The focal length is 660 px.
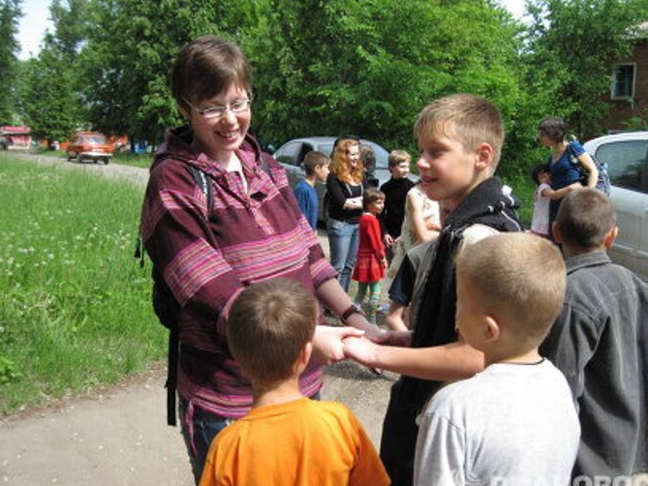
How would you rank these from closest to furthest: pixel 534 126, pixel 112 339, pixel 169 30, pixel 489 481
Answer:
1. pixel 489 481
2. pixel 112 339
3. pixel 534 126
4. pixel 169 30

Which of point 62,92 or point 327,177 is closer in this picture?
point 327,177

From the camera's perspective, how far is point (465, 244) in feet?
6.27

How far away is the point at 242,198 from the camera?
83.2 inches

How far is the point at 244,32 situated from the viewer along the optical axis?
116ft

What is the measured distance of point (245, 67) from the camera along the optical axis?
216 centimetres

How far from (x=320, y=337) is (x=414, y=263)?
637 millimetres

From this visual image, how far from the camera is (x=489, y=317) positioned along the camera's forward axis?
1.67 metres

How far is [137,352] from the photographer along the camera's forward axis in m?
5.16

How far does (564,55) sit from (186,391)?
3330 centimetres

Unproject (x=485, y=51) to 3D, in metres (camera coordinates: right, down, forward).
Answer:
(5.81, -6.87, 23.79)

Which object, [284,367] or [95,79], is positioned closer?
[284,367]

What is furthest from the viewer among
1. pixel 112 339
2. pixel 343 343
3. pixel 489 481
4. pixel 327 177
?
pixel 327 177

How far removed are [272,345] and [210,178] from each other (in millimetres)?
600

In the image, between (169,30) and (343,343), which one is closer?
(343,343)

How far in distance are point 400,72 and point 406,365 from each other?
19173mm

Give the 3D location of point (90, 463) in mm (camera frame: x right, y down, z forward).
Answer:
(-1333, 1259, 3794)

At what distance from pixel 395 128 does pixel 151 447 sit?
1829 cm

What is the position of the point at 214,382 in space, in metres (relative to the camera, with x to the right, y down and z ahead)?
(-0.34, 0.44, 2.06)

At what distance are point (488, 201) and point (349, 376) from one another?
3392mm

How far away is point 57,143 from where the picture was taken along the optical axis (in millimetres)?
60251

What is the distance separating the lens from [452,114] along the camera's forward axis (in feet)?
6.98

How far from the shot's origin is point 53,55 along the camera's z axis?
2409 inches
